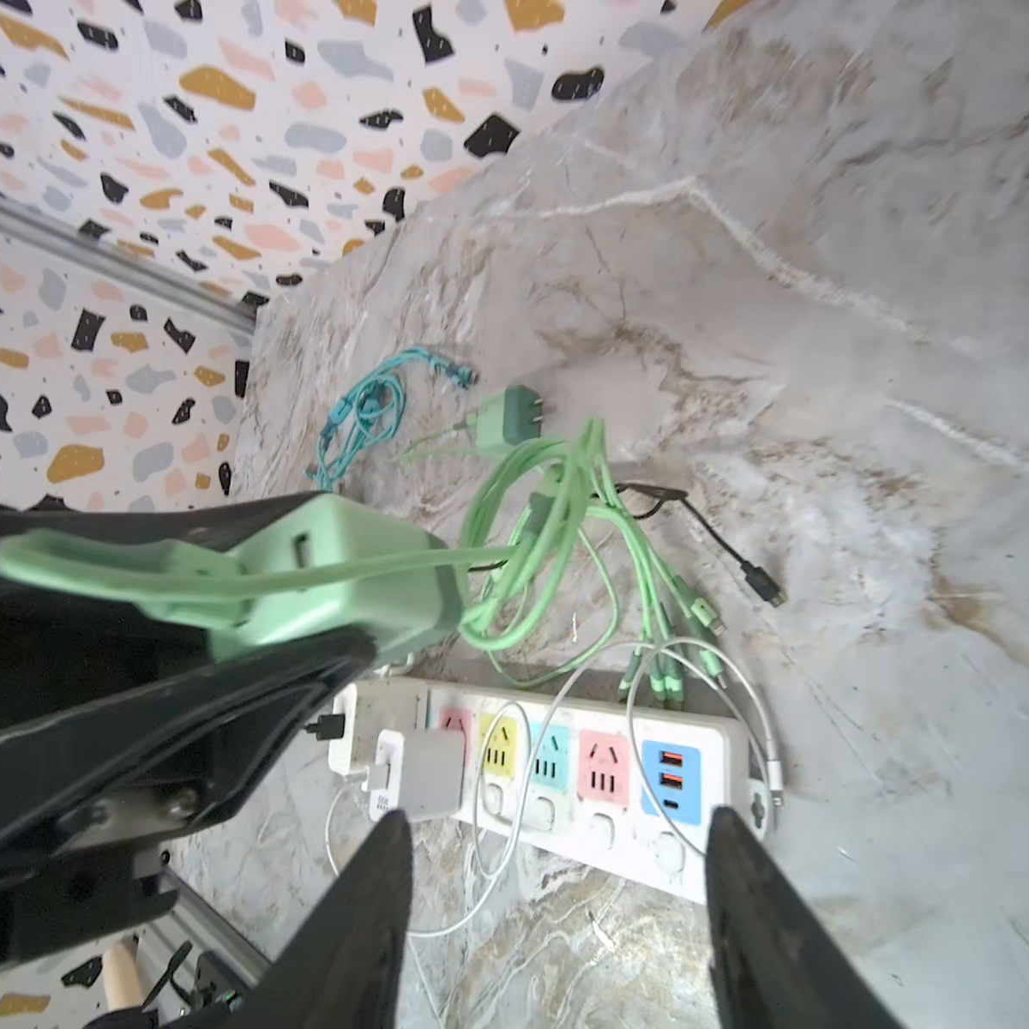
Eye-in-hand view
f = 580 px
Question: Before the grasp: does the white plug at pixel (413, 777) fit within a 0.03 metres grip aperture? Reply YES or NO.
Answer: NO

